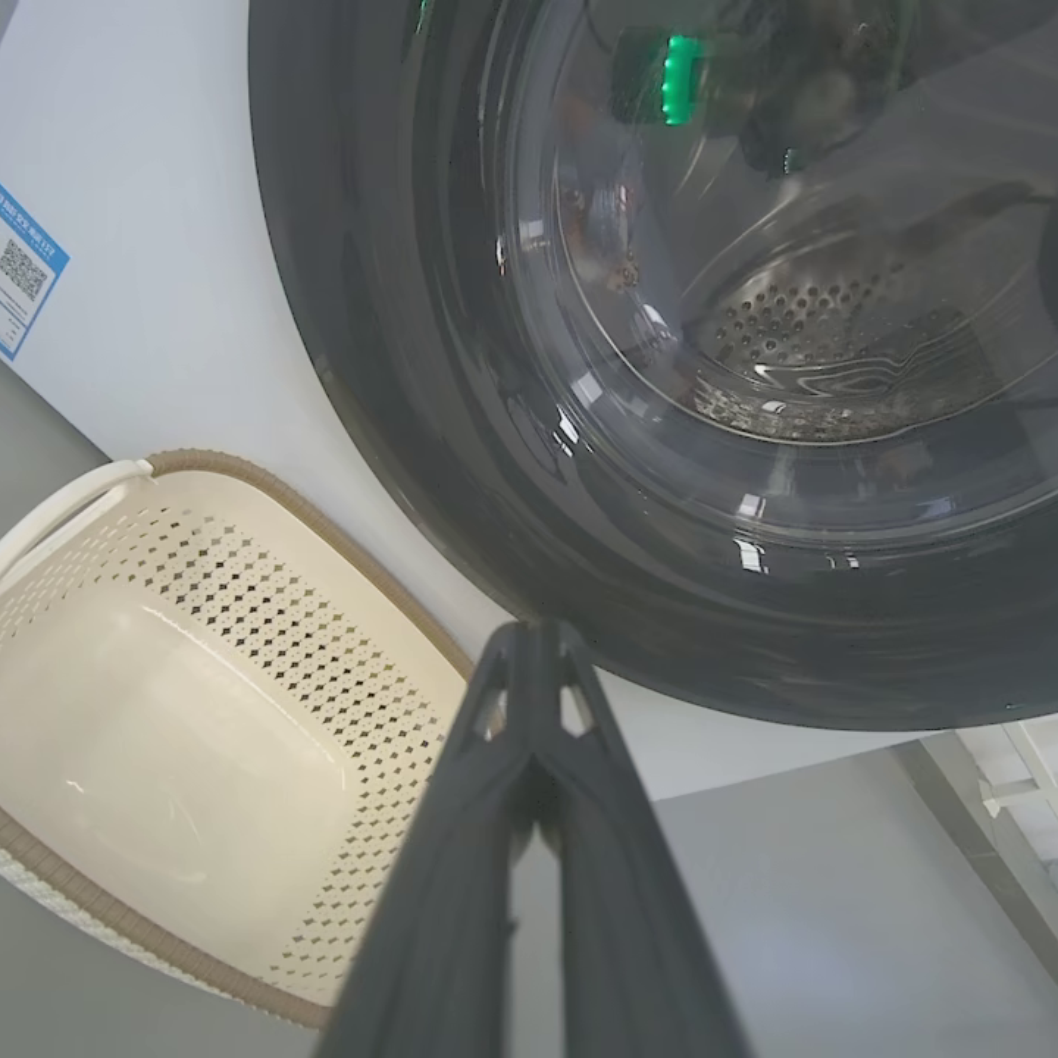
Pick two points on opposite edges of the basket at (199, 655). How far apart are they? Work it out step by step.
Physical size ≈ 23.1 cm
Edges: (84, 928), (274, 479)
Size in the image = sqrt((274 - 84)^2 + (928 - 479)^2) = 488 px
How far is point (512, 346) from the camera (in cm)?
32.3
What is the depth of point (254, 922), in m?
0.429
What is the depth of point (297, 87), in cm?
26.2
